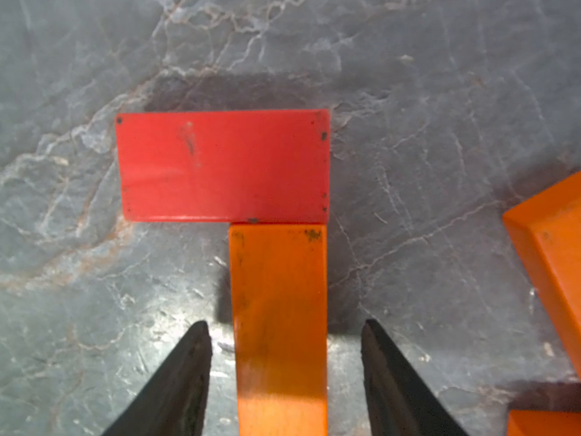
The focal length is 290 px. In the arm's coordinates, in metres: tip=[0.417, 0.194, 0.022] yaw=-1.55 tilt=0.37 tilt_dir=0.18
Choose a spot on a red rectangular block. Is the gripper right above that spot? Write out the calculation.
Red rectangular block: at (223, 167)
Going straight down, the gripper lands at: (288, 344)
Gap right in the image ~ -0.019 m
Gap up in the image ~ 0.053 m
Image right, in the arm's axes = (cos(yaw), sin(yaw)) = (cos(-1.55), sin(-1.55)) = (0.021, -1.000)
Image up, in the arm's axes = (-sin(yaw), cos(yaw)) = (1.000, 0.021)
Move = gap right * image right + gap up * image up = -0.019 * (0.021, -1.000) + 0.053 * (1.000, 0.021) = (0.053, 0.020) m
Goal = tip + move = (0.417, 0.194) + (0.053, 0.020) = (0.470, 0.214) m
Length of the move = sqrt(0.053**2 + 0.020**2) = 0.057 m
Lined up (within 0.02 m)? 0.057 >= 0.02, so no
